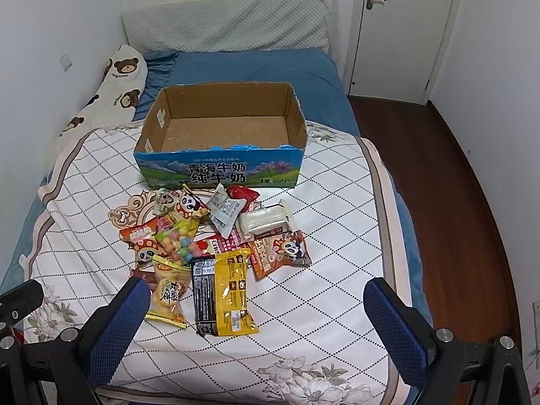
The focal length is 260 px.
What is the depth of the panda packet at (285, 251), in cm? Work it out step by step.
True span: about 10.3 cm
Edge pixels: (251, 260), (306, 247)
Span in the image = sqrt((306 - 251)^2 + (260 - 247)^2) = 57 px
Depth = focal length * true span / span in the image = 260 * 10.3 / 57 = 47.0 cm
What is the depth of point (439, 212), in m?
1.244
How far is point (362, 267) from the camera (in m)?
0.446
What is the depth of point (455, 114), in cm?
146.7
